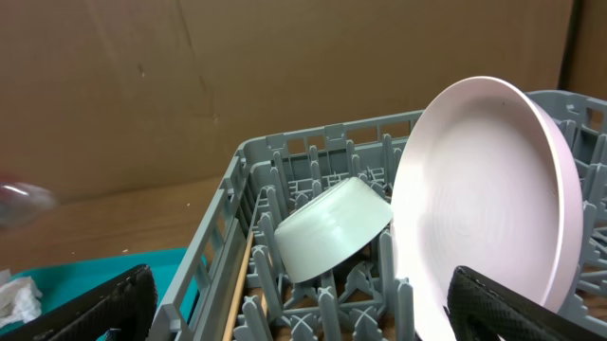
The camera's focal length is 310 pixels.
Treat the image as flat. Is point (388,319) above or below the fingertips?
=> Below
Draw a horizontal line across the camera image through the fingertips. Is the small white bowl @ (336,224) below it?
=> No
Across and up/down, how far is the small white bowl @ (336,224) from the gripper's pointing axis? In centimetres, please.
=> Right: 3 centimetres / down: 7 centimetres
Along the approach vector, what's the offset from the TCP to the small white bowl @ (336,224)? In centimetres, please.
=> 13 centimetres
